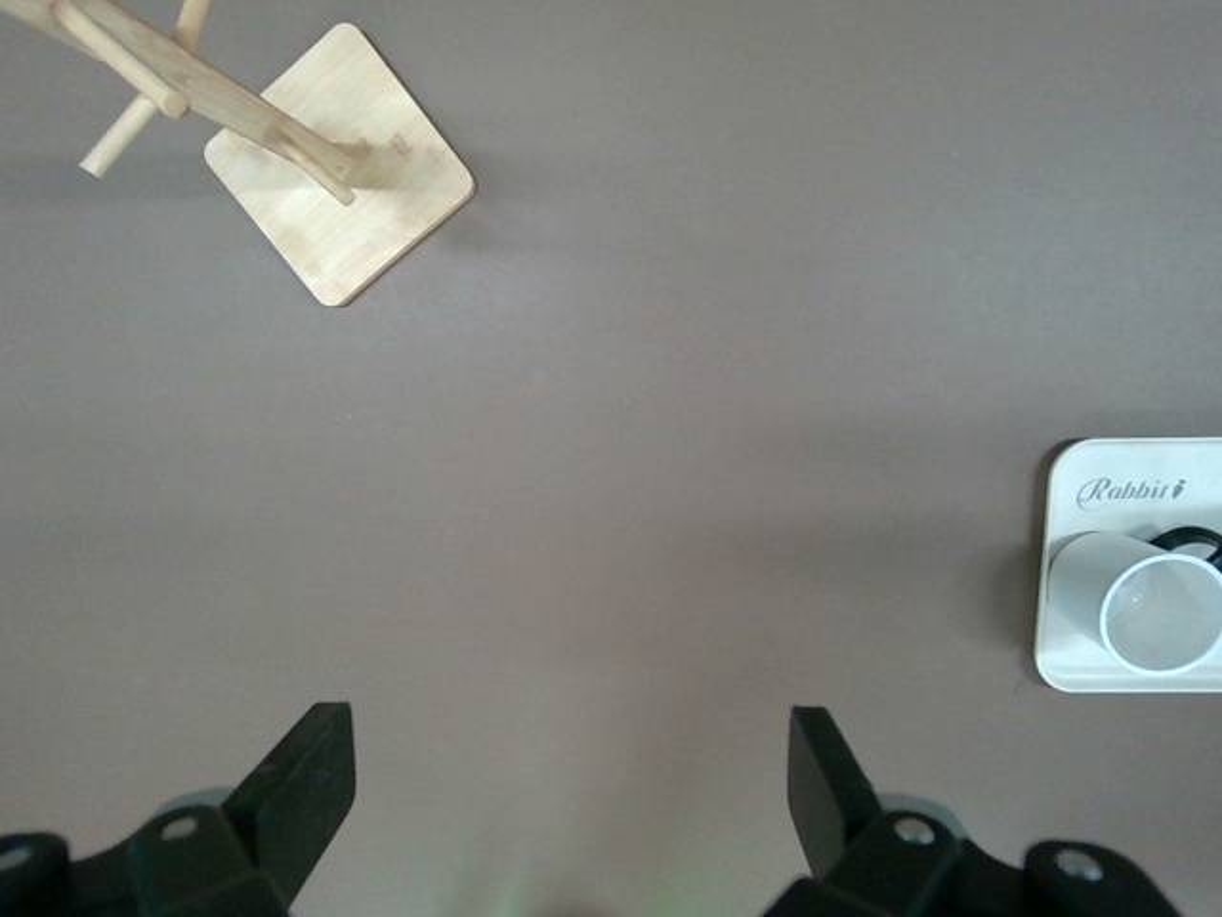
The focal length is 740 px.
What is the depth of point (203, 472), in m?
0.638
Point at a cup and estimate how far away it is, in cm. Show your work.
Location: (1142, 600)
Opposite edges: (1135, 539), (1135, 671)
Apparent span = 671 - 539 = 132 px
True span ≈ 10.3 cm
Depth = focal length · true span / apparent span = 740 · 10.3 / 132 = 57.7 cm
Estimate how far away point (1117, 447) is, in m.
0.607
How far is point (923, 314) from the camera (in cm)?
59.7
